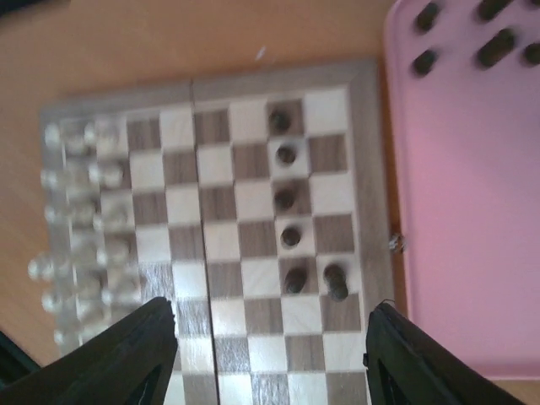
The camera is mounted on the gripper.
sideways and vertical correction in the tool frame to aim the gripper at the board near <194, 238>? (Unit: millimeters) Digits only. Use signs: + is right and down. [-65, 71]
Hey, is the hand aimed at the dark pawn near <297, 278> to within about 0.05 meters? No.
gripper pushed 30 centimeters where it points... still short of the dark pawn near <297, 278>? No.
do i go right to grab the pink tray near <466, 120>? Yes.
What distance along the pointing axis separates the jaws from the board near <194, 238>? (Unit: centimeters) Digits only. 15.6
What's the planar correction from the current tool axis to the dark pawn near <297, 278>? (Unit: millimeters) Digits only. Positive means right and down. [17, 91]
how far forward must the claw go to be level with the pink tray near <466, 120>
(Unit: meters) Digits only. 0.193
